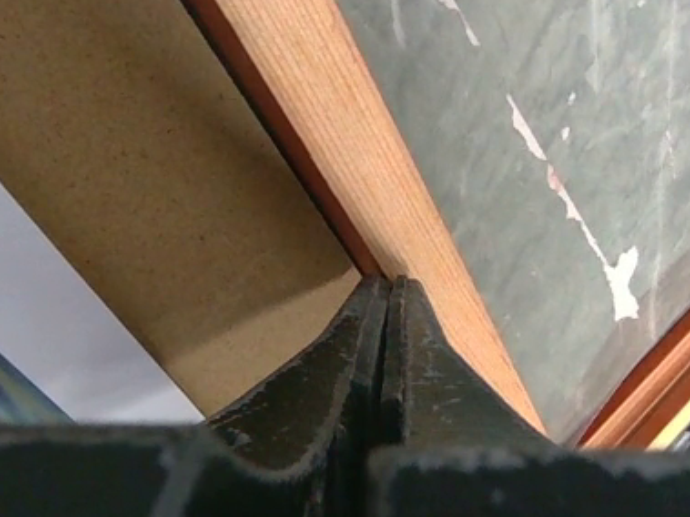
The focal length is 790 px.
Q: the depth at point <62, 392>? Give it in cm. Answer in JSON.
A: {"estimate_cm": 13.4}
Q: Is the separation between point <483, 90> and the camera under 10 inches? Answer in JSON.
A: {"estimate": true}
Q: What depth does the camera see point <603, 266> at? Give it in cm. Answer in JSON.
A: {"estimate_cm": 22.5}
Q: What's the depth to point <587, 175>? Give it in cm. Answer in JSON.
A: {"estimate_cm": 19.9}
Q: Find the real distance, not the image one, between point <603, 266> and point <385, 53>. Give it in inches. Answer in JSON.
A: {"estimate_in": 4.4}
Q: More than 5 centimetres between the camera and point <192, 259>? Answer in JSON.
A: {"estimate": true}
